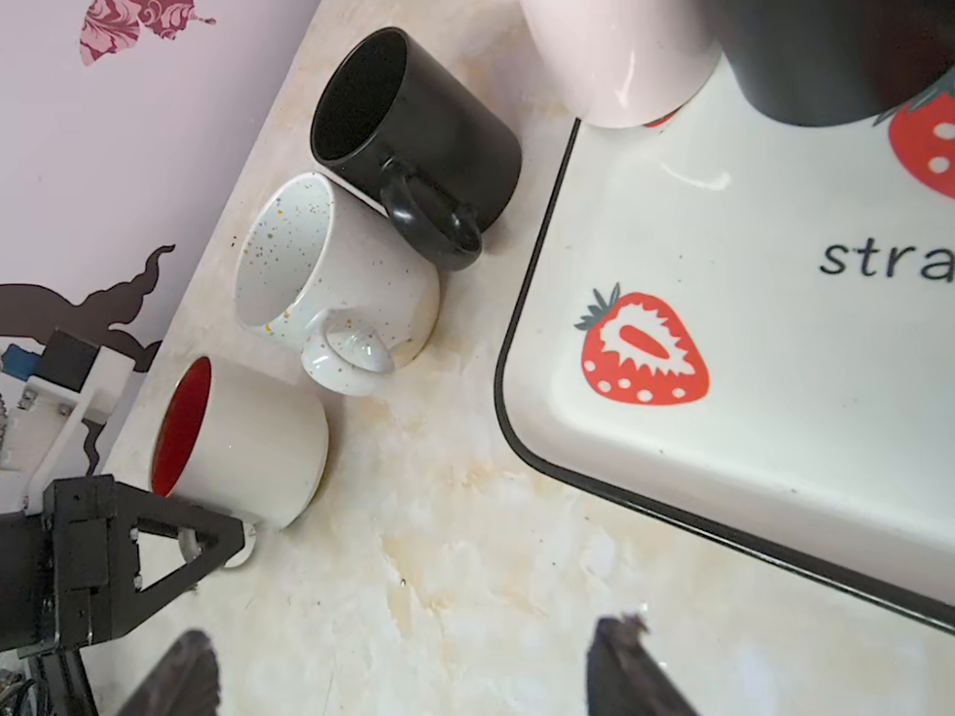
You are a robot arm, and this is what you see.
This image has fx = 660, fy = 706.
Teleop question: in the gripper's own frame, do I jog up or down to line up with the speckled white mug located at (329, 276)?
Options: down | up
down
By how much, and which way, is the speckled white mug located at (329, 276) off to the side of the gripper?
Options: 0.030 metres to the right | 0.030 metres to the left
0.030 metres to the left
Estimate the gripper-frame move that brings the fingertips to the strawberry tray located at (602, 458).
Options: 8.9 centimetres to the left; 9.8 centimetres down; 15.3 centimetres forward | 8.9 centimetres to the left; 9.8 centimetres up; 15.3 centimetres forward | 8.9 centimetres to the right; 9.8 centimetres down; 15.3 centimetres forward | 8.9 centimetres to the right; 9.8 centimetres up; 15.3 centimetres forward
8.9 centimetres to the right; 9.8 centimetres down; 15.3 centimetres forward
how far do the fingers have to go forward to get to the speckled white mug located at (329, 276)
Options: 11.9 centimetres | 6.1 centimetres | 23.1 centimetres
23.1 centimetres
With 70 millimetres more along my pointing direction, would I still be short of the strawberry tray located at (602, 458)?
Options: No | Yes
Yes
